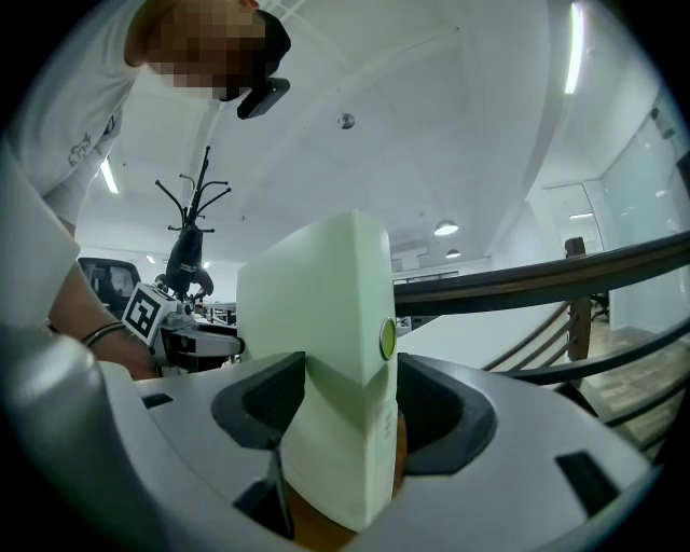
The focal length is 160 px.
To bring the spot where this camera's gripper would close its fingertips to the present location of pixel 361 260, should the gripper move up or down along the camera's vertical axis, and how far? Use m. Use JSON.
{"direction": "up", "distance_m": 0.063}

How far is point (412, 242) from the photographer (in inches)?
247.22

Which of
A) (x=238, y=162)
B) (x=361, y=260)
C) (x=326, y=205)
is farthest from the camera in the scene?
(x=326, y=205)

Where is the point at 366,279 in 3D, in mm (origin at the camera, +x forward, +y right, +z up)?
(108, 14, -3)

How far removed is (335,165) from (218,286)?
17.995ft

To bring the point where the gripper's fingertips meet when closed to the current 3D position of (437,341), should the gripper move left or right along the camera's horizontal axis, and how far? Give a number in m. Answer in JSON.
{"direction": "right", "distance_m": 0.969}

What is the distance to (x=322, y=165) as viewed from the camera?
9.413 ft

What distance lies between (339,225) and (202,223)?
540.8 cm

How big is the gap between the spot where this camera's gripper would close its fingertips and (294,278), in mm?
67

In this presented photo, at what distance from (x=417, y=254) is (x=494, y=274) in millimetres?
6521

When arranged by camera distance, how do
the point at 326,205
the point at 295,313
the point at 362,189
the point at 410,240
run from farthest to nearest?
the point at 410,240 > the point at 326,205 > the point at 362,189 > the point at 295,313

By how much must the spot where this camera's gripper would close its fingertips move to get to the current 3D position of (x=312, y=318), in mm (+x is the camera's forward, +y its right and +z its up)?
(14, -19, 20)

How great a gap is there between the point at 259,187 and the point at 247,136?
52.74 inches

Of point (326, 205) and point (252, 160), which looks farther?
point (326, 205)

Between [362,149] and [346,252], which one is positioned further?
[362,149]

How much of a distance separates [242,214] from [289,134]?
2.683m

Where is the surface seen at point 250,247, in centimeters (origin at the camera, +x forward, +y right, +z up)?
(484.9, -309.5, 93.0)

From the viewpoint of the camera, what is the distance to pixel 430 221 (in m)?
5.044

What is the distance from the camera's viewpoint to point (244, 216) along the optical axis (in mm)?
3924

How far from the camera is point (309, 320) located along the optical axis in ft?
0.399

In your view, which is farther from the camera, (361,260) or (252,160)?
(252,160)

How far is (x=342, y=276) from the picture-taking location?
0.363ft

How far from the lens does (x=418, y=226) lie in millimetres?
5467

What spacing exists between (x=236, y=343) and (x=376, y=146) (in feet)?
11.219

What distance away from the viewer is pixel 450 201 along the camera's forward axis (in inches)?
154.18

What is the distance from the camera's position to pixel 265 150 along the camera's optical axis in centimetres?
231.7

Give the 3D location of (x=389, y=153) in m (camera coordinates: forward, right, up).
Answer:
(2.630, 0.843, 2.335)
